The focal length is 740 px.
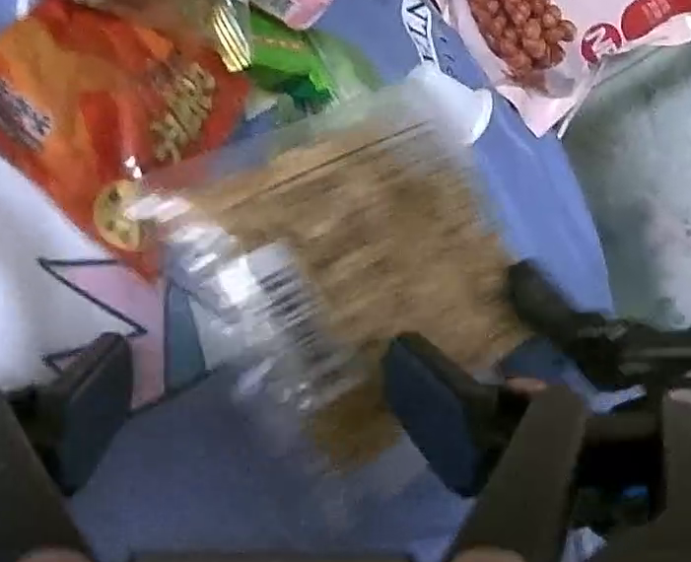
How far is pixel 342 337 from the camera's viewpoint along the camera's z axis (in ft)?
0.560

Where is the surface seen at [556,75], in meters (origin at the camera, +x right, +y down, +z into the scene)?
(0.203, -0.189, 0.658)

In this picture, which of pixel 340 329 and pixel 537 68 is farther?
pixel 537 68

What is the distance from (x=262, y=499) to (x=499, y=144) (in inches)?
16.81

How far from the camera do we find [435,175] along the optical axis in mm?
193

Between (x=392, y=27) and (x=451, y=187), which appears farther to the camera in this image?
(x=392, y=27)

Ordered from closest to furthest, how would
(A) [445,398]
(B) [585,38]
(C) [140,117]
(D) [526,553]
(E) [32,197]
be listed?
(D) [526,553], (A) [445,398], (E) [32,197], (C) [140,117], (B) [585,38]

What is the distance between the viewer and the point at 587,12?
1.988 ft

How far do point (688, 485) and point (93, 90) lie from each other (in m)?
0.159

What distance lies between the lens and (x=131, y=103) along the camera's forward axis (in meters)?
0.181

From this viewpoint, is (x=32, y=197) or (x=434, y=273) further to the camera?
(x=434, y=273)

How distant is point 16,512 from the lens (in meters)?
0.068

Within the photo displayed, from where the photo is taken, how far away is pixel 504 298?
0.199 metres

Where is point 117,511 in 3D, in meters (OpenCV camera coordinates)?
(-0.046, 0.049, 0.143)

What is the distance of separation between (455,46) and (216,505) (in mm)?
493

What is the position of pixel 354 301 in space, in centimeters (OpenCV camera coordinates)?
(0.2, 0.5, 17.4)

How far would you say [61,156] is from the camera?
0.164 metres

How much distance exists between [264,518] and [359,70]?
0.653 ft

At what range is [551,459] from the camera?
83mm

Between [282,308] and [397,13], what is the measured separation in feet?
1.328

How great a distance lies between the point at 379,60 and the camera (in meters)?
0.419

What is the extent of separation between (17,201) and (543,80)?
0.604 metres

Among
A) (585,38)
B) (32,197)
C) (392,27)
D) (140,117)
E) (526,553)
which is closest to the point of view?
(526,553)
